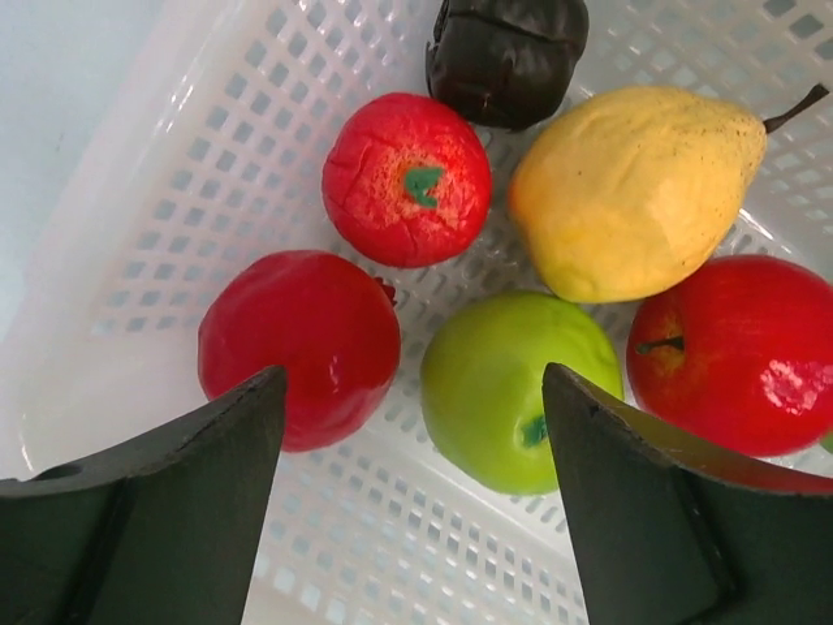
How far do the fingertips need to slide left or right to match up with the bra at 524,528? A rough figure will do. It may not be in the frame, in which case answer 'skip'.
skip

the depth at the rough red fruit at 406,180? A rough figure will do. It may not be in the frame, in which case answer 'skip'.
0.17 metres

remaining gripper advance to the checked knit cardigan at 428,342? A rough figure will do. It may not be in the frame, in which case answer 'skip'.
skip

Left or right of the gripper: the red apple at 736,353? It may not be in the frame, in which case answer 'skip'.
Right

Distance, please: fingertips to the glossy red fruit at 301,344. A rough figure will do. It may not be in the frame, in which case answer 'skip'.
0.04 metres

